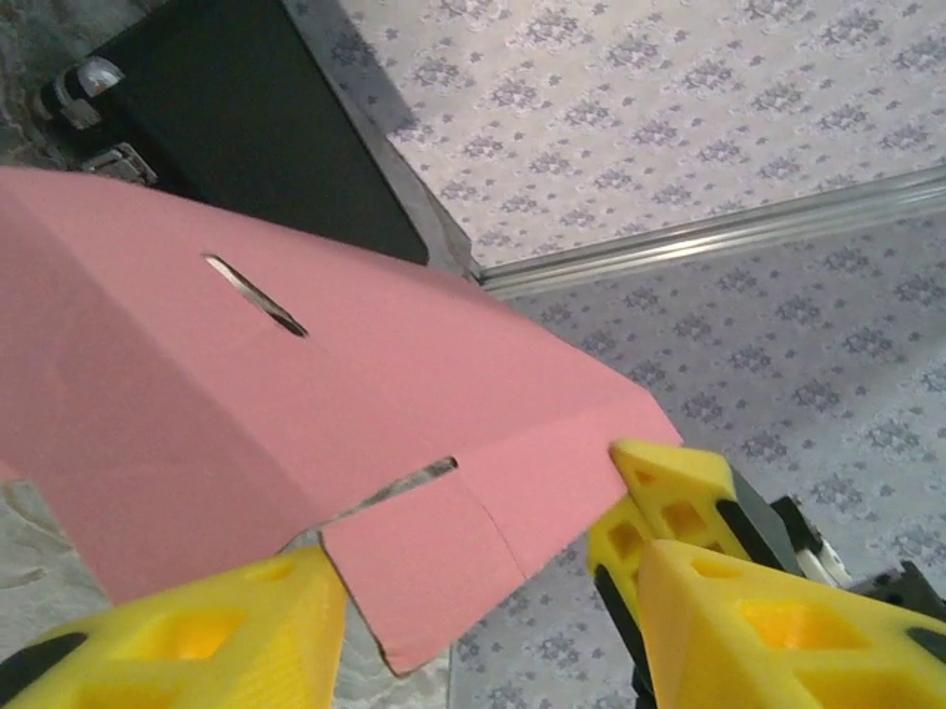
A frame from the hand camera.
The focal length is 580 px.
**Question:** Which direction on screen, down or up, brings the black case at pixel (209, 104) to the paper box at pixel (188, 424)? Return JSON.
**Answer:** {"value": "down"}

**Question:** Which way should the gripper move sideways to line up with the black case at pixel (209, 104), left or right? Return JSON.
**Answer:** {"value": "left"}

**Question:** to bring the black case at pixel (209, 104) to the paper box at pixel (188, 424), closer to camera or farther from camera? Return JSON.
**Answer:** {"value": "closer"}

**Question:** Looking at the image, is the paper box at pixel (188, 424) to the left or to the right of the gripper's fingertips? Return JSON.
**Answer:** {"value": "left"}

